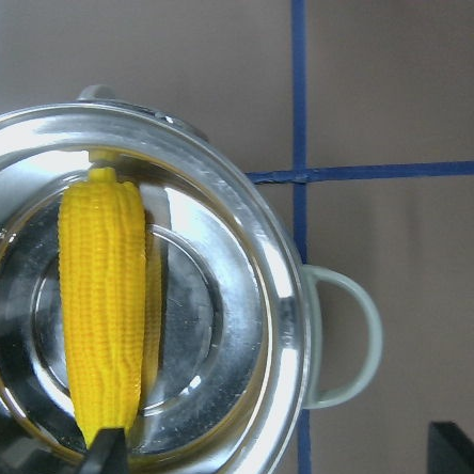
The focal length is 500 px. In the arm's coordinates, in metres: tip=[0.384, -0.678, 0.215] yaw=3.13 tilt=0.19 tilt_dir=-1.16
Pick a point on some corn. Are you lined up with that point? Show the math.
Corn: at (103, 283)
Going straight down, the gripper lands at: (276, 387)
Gap right in the picture ≈ -0.100 m
Gap up in the picture ≈ 0.053 m
Picture right, in the arm's axes = (cos(yaw), sin(yaw)) = (cos(3.13), sin(3.13)) = (-1.000, 0.012)
Picture up, in the arm's axes = (-sin(yaw), cos(yaw)) = (-0.012, -1.000)
Move = gap right × picture right + gap up × picture up = -0.100 × (-1.000, 0.012) + 0.053 × (-0.012, -1.000) = (0.099, -0.054) m
Target = tip + move = (0.384, -0.678) + (0.099, -0.054) = (0.483, -0.732) m
Distance to move = √(0.099² + (-0.054)²) = 0.113 m
Lined up (within 0.02 m)? 0.113 ≥ 0.02, so no
